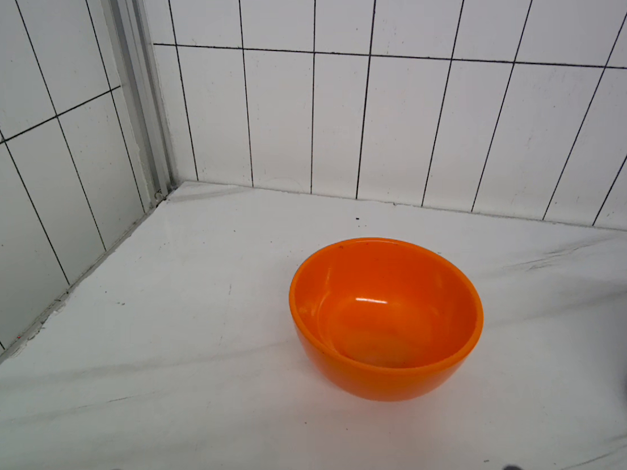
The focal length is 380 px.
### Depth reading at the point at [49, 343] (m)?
0.260

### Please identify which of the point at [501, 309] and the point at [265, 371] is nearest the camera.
point at [265, 371]

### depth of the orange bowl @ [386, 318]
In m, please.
0.270

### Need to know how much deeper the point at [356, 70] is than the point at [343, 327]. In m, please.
0.148

